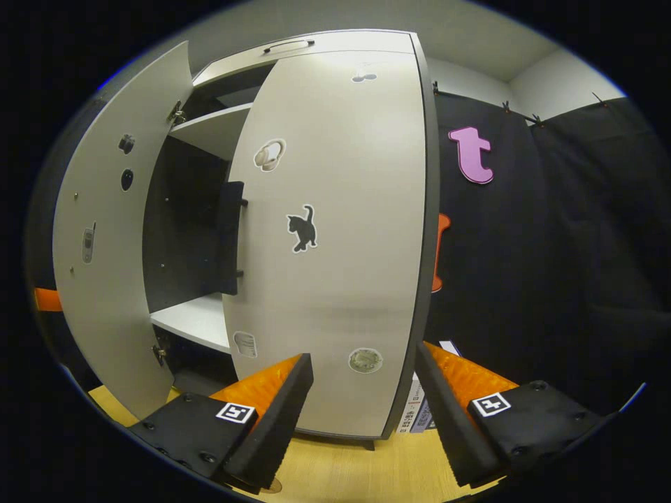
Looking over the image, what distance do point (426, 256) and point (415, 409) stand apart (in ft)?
1.574

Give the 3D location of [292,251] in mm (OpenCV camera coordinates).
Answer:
(-49, -1, 252)

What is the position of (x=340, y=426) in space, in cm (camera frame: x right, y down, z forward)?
(-0.1, 33.2, 26.5)

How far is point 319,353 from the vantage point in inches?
10.10

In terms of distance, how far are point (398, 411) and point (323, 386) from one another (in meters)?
0.130

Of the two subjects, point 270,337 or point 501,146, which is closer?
point 270,337

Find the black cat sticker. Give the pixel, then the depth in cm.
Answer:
(304,230), 24.9 cm

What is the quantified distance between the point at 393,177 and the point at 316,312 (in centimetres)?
19.6

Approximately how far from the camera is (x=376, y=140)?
0.231 m

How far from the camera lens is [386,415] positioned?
252 millimetres

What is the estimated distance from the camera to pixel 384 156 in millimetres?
231

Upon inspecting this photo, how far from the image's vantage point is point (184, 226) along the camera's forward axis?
45.7 cm

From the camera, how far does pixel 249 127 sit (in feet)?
0.830

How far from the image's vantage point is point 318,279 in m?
0.250

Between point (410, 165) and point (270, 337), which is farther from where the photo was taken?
point (270, 337)

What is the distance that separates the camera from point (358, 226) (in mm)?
240

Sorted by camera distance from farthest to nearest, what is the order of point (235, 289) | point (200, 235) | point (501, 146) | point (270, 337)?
point (501, 146) > point (200, 235) > point (270, 337) > point (235, 289)

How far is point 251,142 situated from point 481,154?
34.19 inches
